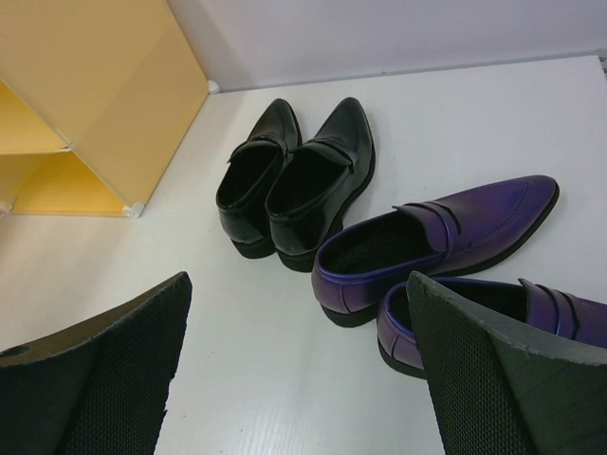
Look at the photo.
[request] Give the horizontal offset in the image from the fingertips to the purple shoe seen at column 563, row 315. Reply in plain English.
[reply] Measured sideways from the fingers, the position of the purple shoe seen at column 563, row 315 is 8.6 in right.
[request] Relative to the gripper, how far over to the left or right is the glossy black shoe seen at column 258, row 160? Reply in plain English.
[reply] With respect to the gripper tips, the lateral displacement of the glossy black shoe seen at column 258, row 160 is 2.2 in left.
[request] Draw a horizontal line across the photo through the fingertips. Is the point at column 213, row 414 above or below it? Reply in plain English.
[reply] The point at column 213, row 414 appears below the fingertips in the photo.
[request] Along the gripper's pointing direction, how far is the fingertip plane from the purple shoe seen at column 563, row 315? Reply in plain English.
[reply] To be level with the purple shoe seen at column 563, row 315, the gripper must still advance 2.3 in.
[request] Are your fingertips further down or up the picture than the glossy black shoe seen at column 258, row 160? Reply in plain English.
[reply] The fingertips are further down in the picture.
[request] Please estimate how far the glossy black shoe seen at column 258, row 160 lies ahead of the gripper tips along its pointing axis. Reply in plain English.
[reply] The forward distance from the fingertips along the approach axis to the glossy black shoe seen at column 258, row 160 is 12.5 in.
